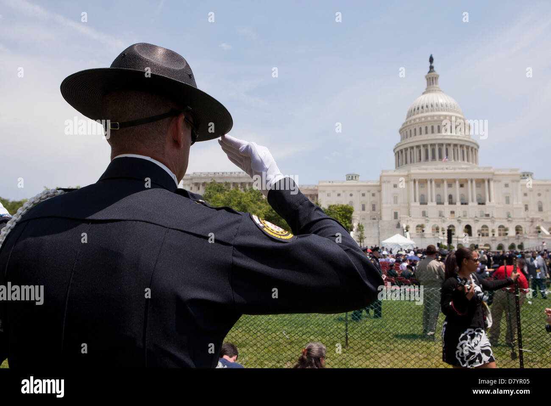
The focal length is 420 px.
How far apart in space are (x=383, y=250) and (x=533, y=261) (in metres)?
18.7

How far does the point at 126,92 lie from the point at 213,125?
0.39 meters

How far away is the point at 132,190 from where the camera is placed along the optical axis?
4.82ft

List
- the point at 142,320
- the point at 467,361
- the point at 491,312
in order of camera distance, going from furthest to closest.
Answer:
the point at 491,312 > the point at 467,361 > the point at 142,320

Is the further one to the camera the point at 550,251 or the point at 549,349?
the point at 550,251

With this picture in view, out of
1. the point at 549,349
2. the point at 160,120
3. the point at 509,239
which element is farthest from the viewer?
the point at 509,239

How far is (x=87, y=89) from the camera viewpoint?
5.76 ft

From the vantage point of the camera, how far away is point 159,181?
5.10ft

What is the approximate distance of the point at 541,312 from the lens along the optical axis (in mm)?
11828

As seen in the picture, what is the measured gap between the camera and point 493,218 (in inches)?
3083

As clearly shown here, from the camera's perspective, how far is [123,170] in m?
1.53

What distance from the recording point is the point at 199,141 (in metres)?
2.02

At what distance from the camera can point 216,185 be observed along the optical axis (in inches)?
2352

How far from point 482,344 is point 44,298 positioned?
4818 millimetres

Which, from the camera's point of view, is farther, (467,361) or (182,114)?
(467,361)

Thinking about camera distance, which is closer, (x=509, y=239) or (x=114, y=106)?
(x=114, y=106)

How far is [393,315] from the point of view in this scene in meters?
12.0

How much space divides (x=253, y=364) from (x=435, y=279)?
5.29 metres

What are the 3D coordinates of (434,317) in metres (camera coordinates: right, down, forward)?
(3.50, 2.50, 9.26)

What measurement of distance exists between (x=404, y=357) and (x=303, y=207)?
22.9 ft

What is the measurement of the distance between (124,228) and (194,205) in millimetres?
249

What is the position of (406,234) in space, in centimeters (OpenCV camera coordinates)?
(2042, 485, 6556)
